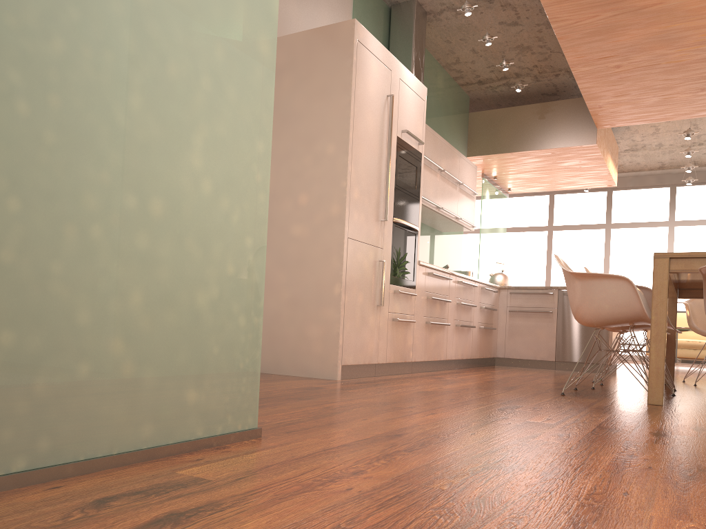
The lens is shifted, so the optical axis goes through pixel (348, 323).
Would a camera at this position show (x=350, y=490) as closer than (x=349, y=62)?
Yes

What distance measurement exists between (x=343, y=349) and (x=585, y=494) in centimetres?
264

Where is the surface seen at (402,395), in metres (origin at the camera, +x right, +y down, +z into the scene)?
(0.28, 0.37, 3.11)

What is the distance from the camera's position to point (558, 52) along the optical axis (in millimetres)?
6498

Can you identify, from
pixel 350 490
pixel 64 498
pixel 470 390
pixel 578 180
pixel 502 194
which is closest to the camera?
pixel 64 498

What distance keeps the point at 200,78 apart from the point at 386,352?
3.08 meters

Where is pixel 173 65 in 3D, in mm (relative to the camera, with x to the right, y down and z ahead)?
(-404, -597, 1405)

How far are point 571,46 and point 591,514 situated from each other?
5.01 metres

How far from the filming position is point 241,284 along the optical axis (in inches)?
64.7

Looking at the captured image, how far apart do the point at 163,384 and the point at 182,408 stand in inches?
3.6

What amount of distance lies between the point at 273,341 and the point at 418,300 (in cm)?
137

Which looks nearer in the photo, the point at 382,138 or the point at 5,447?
the point at 5,447

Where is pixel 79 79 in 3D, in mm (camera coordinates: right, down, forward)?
(-528, -480, 1196)

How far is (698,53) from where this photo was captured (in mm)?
5123

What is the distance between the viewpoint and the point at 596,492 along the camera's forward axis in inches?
50.6

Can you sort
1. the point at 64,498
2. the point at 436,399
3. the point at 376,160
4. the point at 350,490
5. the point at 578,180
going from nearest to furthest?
the point at 64,498 → the point at 350,490 → the point at 436,399 → the point at 376,160 → the point at 578,180

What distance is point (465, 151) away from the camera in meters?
7.79

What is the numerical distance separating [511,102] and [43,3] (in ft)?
25.2

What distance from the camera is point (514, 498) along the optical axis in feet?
3.96

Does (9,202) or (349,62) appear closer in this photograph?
(9,202)

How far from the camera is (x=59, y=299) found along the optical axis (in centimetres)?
118

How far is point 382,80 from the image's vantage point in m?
4.18

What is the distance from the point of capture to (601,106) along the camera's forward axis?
638 cm
